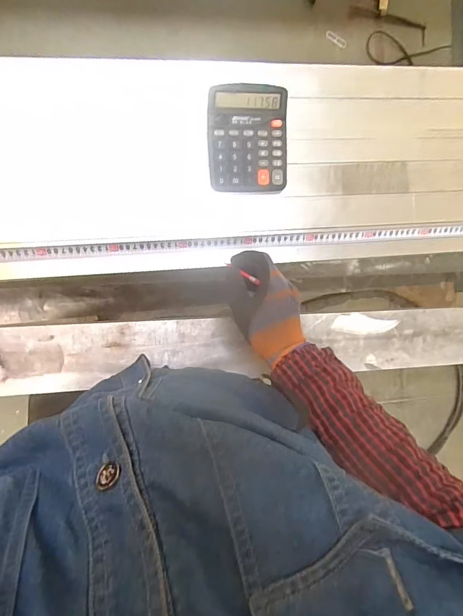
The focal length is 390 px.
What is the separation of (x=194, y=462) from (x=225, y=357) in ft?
1.258

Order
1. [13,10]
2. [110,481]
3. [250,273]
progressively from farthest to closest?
1. [13,10]
2. [250,273]
3. [110,481]

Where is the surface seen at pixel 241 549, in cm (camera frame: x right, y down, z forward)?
(0.5, 12.7, 20.3)

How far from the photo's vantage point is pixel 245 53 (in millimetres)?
1454

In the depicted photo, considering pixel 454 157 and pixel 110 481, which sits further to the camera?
pixel 454 157

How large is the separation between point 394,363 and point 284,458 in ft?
1.614

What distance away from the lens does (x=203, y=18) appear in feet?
4.460

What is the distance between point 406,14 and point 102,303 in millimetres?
1495

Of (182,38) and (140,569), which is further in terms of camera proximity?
(182,38)

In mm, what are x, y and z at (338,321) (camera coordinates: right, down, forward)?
(176, 22, 634)

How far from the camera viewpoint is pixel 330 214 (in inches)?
24.98

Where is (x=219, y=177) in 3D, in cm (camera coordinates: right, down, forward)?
(-1.8, -19.2, 57.1)

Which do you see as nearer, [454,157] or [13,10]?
[454,157]

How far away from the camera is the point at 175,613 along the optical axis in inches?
7.21

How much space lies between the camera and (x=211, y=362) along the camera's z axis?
60.9 centimetres

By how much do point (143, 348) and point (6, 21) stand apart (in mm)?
1325

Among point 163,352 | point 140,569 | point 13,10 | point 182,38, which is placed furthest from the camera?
point 182,38

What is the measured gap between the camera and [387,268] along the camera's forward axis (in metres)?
0.814

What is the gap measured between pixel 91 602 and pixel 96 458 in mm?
77

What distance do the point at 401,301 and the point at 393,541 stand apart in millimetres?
1385

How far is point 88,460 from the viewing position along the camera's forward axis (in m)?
0.247

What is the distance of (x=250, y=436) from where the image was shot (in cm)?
23.8

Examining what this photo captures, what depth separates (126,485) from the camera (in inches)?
8.91
